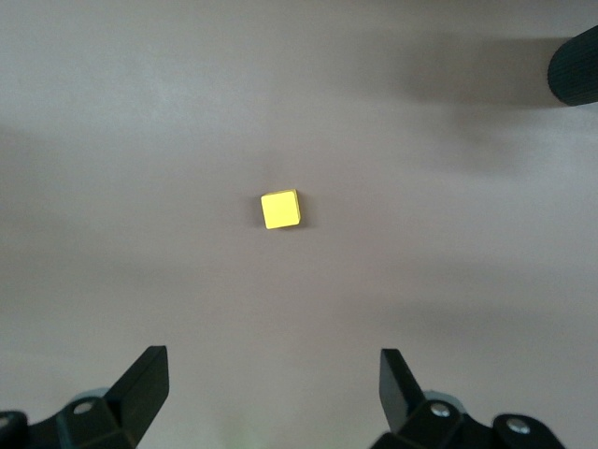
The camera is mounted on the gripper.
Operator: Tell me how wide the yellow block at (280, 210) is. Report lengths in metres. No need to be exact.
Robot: 0.05 metres.
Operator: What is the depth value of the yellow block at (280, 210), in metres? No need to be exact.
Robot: 0.53 metres.
